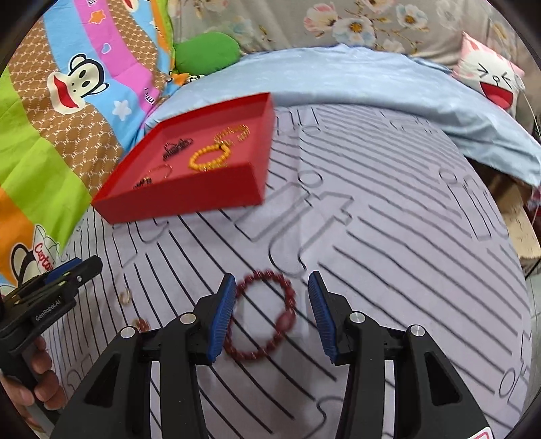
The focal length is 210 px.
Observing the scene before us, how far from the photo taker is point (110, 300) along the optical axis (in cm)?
16.5

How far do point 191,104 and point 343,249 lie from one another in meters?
0.47

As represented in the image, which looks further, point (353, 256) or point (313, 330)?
point (353, 256)

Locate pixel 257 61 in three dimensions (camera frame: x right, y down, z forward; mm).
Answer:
(-66, -764, 739)

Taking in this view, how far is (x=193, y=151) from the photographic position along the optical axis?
31.2 centimetres

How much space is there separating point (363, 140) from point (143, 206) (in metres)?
0.29

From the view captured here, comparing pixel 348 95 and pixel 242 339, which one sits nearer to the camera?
pixel 242 339

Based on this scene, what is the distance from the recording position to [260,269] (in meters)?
0.16

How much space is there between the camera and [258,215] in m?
0.19

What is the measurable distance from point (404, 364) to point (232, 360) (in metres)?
0.11

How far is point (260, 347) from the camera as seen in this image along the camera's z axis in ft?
0.41

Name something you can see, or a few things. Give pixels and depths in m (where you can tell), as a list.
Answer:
- small gold ring [126, 297]
- dark red bead bracelet [261, 315]
- red tray [189, 198]: 0.194 m

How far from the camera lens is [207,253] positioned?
0.18m

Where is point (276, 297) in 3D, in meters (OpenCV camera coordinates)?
(0.004, 0.050, 0.144)

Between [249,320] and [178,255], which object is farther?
[178,255]

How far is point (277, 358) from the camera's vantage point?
0.12 meters

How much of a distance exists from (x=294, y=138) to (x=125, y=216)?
251 mm

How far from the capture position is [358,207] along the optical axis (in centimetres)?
17.8
